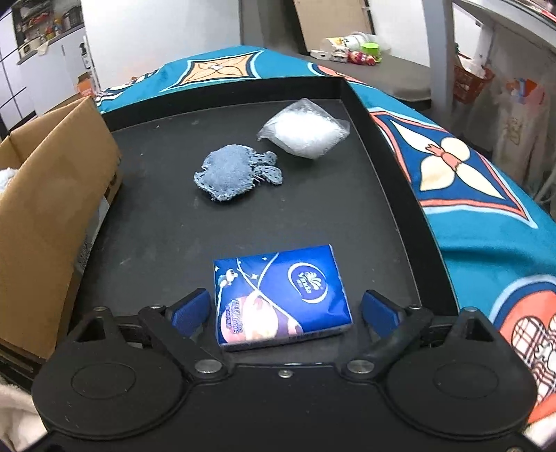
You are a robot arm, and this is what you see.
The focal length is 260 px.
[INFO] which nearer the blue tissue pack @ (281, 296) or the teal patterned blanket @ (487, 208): The blue tissue pack.
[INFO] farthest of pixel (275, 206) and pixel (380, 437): Pixel (275, 206).
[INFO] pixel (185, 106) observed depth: 30 centimetres.
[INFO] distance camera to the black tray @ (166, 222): 19 centimetres.
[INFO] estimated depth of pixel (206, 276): 16 centimetres.
